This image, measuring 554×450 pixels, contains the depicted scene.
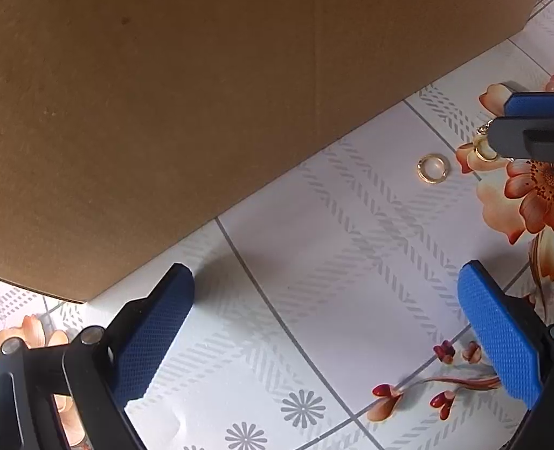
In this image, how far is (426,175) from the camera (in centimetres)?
12.4

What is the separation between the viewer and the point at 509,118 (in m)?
0.102

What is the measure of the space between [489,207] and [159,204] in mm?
125

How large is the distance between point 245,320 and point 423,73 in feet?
0.416

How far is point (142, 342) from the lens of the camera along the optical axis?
0.283ft

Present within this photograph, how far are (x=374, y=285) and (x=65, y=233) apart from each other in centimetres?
10.3

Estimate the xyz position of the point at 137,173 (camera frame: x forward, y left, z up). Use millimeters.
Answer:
(82, 37, 12)

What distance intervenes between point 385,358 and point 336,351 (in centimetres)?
1.8

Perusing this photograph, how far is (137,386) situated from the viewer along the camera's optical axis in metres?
0.079

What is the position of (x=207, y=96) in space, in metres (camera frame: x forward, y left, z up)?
(0.073, 0.017, 0.030)

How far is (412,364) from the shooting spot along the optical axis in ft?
0.337

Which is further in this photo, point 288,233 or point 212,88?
point 288,233

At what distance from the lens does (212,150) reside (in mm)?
93

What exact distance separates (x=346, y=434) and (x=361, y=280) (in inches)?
2.29

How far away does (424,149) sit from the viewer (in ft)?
0.420

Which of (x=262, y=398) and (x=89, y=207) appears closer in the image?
(x=89, y=207)

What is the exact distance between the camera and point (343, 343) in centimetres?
10.9

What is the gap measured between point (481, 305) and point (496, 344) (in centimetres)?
1.5

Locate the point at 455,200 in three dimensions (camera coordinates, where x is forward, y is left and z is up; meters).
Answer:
(0.119, -0.072, 0.008)

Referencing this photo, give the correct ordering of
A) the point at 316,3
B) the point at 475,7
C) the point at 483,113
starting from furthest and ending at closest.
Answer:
the point at 483,113
the point at 475,7
the point at 316,3

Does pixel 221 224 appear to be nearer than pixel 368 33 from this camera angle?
No

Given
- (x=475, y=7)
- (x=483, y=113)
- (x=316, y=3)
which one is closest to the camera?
(x=316, y=3)

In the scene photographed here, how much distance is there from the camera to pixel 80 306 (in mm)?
127
